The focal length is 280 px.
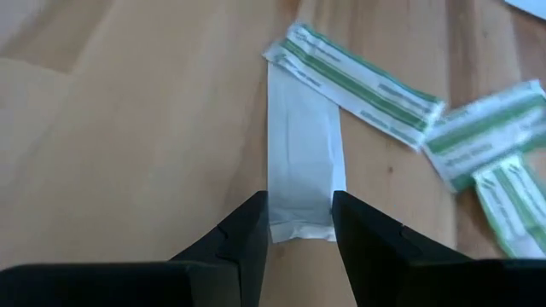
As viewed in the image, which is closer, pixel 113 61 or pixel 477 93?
pixel 113 61

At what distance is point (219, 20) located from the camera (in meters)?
0.144

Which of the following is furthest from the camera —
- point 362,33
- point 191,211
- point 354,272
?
point 362,33

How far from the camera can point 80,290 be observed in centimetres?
3.5

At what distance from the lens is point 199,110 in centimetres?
12.5

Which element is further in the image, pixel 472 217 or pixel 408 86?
pixel 408 86

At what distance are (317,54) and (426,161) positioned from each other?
0.249 ft

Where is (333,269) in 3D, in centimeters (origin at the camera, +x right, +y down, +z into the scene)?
(2.2, 4.6, 10.8)

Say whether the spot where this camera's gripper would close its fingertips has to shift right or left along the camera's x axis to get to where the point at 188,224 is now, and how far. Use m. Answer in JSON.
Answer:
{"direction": "left", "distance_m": 0.046}

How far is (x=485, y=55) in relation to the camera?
0.160 meters

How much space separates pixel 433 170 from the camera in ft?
0.424

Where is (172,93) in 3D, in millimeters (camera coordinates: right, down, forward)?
(-49, -28, 126)

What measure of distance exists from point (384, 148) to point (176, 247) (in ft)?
0.327

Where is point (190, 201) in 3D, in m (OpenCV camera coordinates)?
(-0.035, 0.019, 0.111)

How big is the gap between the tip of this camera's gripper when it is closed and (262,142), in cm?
3.3

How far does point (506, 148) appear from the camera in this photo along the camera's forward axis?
0.449 feet

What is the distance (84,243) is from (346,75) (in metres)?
0.135

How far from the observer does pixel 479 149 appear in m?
0.134

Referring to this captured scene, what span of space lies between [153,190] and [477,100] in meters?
0.167

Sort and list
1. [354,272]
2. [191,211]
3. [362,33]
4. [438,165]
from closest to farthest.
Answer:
[354,272]
[191,211]
[438,165]
[362,33]

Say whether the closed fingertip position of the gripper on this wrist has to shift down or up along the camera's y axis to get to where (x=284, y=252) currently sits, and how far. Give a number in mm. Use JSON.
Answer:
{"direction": "down", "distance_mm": 20}

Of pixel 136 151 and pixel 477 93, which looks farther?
pixel 477 93

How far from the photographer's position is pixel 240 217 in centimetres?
7.9

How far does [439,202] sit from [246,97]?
0.101 meters

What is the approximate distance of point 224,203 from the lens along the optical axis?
0.112 meters

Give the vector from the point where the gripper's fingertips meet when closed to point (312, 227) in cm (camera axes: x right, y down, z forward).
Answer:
(0.3, 1.1, 0.3)
